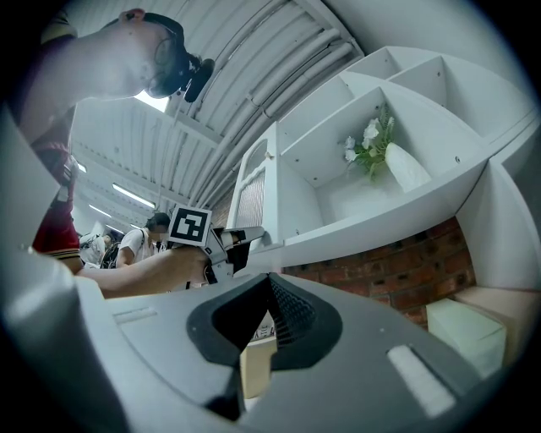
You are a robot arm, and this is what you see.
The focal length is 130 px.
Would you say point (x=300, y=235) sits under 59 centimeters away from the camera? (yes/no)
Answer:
yes
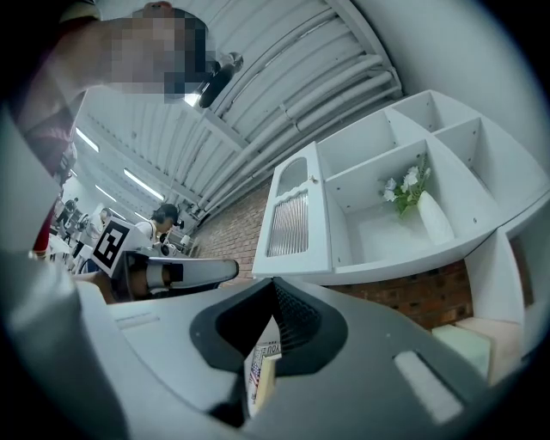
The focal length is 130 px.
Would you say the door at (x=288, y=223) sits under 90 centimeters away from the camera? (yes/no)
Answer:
yes
